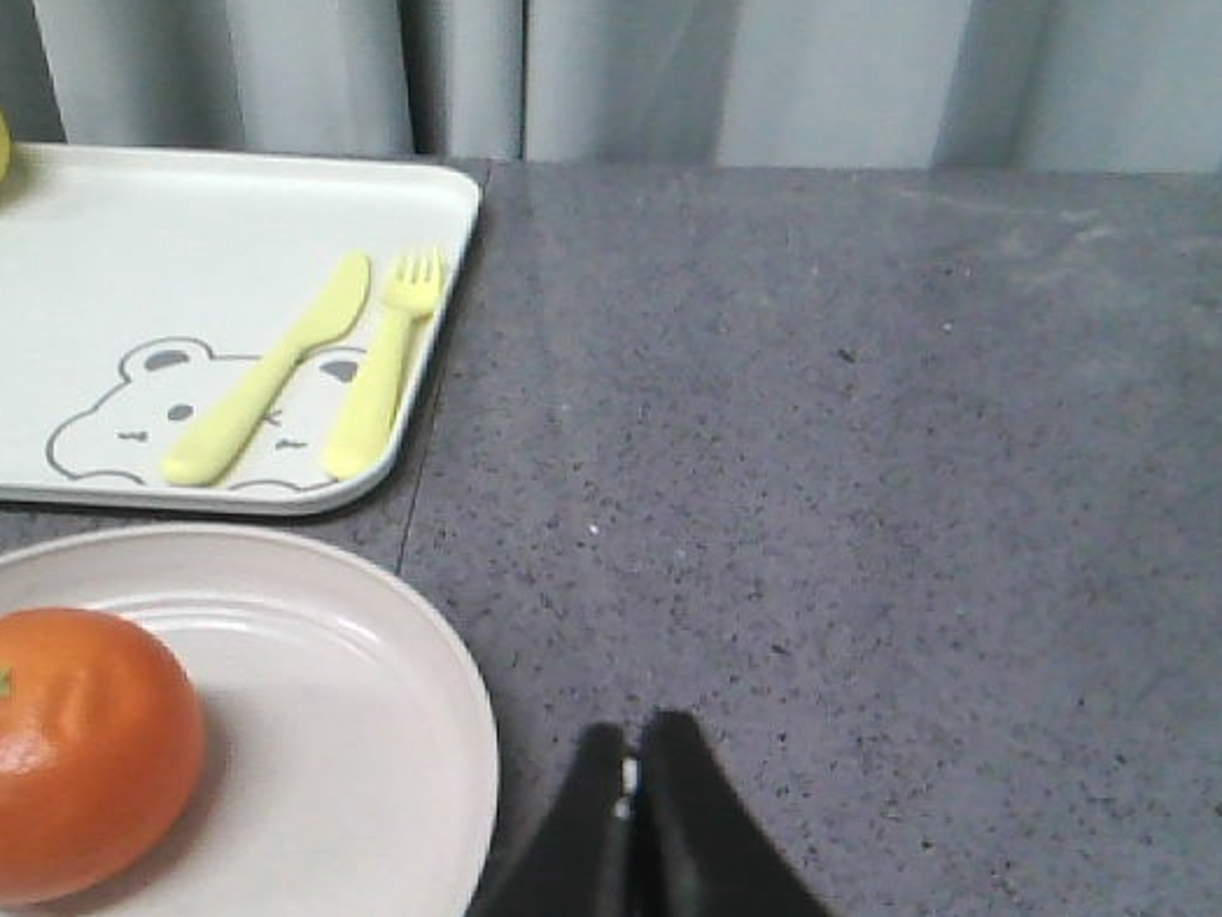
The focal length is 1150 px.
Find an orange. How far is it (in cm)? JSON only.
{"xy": [47, 738], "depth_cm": 25.7}
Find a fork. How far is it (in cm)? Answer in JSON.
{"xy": [416, 283], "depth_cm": 50.2}
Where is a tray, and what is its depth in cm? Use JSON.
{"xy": [73, 313], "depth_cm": 48.6}
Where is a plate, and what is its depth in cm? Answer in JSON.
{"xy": [313, 880], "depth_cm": 29.0}
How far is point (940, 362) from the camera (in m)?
0.484
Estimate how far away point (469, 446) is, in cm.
43.1
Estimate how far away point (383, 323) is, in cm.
47.3
